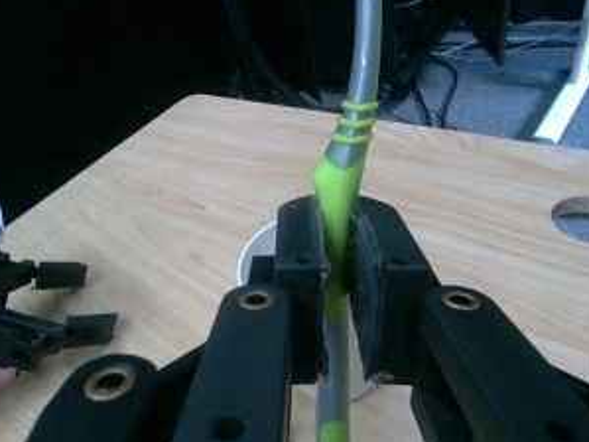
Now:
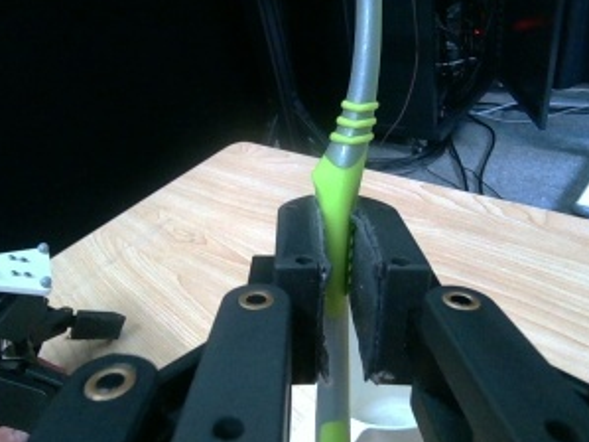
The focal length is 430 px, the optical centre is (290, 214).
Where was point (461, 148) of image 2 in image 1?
[425, 91]
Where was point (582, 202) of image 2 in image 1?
[538, 134]
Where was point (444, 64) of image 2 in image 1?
[403, 4]
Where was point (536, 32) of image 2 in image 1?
out of view
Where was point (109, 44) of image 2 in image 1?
[52, 3]
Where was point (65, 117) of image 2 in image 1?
[16, 84]
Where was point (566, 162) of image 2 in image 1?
[525, 97]
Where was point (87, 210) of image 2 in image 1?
[52, 178]
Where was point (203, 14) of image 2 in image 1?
out of view
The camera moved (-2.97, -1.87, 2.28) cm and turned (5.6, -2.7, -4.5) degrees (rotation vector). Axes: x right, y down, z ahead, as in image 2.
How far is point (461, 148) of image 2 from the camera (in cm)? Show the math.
Same point in image 1: (425, 91)
Lens distortion: small
With the camera's turn undone = (425, 91) rotated by (-5.6, 2.7, 4.5) degrees = (452, 145)
Disparity in x = 452 - 461 = -9 px, too small to triangulate
Depth ≈ 165.3 cm
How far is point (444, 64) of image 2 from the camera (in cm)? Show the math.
Same point in image 1: (403, 4)
Lens distortion: small
With the camera's turn undone = (403, 4) rotated by (-5.6, 2.7, 4.5) degrees = (434, 61)
Disparity in x = 434 - 444 = -10 px
Pixels from centre = 434 - 290 = 144 px
Depth = (focal length * move right - pixels from centre * move ahead) / disparity = (430 * (-2.97) - 144 * 2.28) / (-10) = (-1277.1 - 328.32) / (-10) = -1605.42 / (-10) = 160.5 cm
